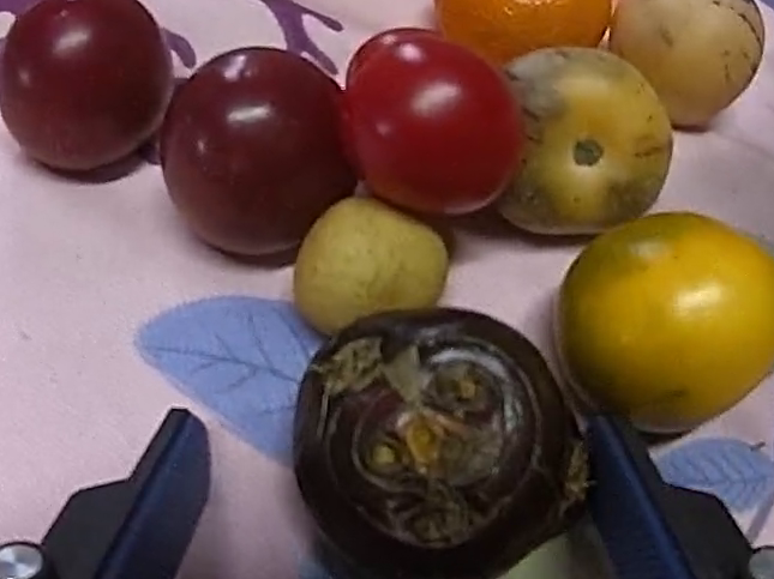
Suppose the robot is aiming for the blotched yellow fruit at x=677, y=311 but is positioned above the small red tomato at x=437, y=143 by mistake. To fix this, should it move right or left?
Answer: Right
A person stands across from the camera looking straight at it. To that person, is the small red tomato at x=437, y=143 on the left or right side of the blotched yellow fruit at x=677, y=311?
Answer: Right
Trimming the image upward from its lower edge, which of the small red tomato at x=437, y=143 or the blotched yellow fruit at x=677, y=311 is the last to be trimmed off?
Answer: The small red tomato
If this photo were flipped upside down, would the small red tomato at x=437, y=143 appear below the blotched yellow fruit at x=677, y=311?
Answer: Yes
